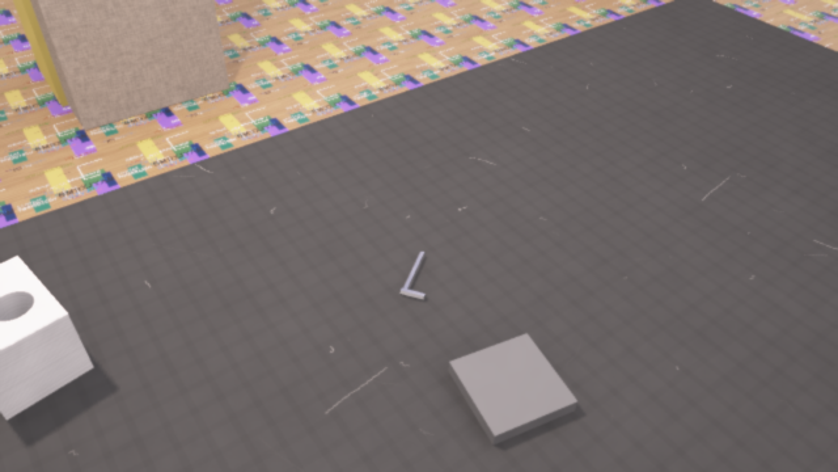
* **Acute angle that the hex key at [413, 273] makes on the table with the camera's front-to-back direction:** 17 degrees
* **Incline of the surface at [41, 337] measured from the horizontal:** 89 degrees
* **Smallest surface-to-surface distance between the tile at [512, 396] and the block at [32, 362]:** 0.20 m
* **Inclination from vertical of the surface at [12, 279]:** 90 degrees
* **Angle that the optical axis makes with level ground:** 42 degrees
